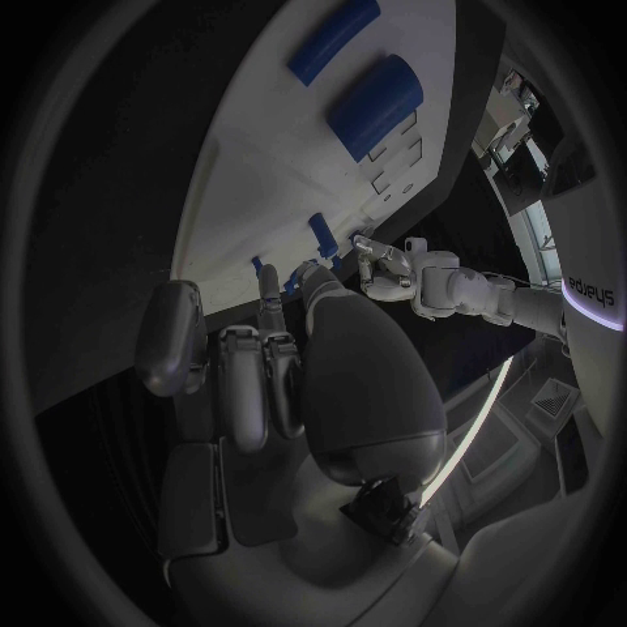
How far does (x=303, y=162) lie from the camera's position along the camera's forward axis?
118 mm

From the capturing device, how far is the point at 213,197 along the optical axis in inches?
3.40

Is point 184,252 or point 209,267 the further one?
point 209,267

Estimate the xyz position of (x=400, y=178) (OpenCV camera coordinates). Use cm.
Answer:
(12.8, -15.0, 19.8)

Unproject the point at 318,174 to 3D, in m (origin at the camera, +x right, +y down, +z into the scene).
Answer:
(0.009, -0.099, 0.138)

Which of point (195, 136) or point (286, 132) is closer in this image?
point (195, 136)

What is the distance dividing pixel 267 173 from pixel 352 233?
238 mm

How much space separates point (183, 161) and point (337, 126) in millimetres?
92

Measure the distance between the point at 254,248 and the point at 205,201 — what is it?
2.90 inches

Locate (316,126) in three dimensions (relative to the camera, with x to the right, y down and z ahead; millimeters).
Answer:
(6, -102, 94)

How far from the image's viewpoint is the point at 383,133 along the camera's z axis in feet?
0.265

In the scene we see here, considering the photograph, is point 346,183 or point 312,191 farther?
point 346,183

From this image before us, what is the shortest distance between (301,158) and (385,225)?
357 mm

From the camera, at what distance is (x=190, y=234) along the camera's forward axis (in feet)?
0.316

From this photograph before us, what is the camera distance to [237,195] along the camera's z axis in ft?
0.317

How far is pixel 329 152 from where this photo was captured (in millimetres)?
121

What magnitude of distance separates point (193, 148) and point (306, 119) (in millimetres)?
70

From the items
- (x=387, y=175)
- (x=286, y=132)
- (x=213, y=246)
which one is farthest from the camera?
(x=387, y=175)

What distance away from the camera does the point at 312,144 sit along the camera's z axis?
0.350 ft

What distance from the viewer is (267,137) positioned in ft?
0.280

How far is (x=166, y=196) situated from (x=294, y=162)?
0.092 meters

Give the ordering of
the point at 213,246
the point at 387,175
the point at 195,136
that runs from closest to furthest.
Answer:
the point at 195,136
the point at 213,246
the point at 387,175

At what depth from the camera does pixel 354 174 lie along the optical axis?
0.534ft
